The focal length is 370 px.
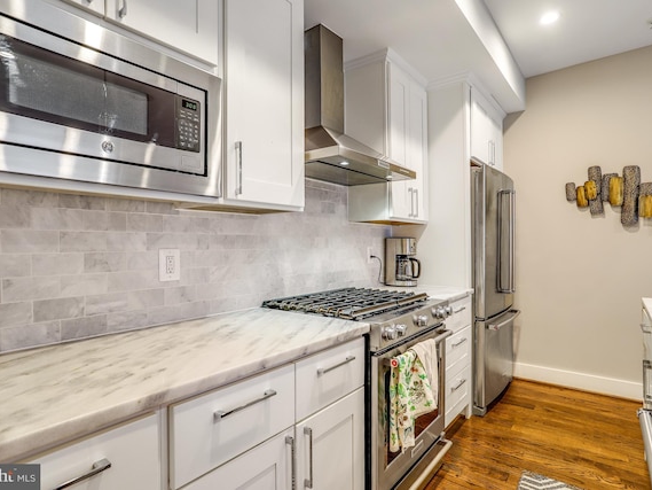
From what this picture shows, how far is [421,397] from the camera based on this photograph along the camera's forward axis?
67.6 inches

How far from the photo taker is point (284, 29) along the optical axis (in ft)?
5.36

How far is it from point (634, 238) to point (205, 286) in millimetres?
3420

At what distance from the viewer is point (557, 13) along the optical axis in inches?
99.7

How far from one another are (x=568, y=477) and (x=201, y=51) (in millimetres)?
2730

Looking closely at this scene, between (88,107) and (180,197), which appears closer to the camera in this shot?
(88,107)

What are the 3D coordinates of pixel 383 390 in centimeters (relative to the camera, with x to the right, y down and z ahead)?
(24, 62, 157)

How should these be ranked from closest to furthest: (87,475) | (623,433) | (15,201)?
(87,475) → (15,201) → (623,433)

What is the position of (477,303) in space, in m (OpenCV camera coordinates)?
(1.13, 0.44, 2.76)

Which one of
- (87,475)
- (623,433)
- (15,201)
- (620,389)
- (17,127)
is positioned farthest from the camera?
(620,389)

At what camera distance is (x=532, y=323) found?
354cm

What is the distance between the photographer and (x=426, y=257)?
2.95m

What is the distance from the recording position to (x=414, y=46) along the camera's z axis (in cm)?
236

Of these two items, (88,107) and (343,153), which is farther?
(343,153)

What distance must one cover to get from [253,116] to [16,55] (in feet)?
2.46

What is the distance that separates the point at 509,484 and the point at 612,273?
218 centimetres

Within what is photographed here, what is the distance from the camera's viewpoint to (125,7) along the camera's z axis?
1.07 m

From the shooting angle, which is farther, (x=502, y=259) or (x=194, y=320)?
(x=502, y=259)

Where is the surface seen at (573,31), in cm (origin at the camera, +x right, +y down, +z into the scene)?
(186, -161, 278)

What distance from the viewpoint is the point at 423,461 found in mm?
1948

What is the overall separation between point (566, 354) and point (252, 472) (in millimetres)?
3349

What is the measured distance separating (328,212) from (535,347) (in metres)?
2.55

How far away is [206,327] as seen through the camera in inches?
57.6
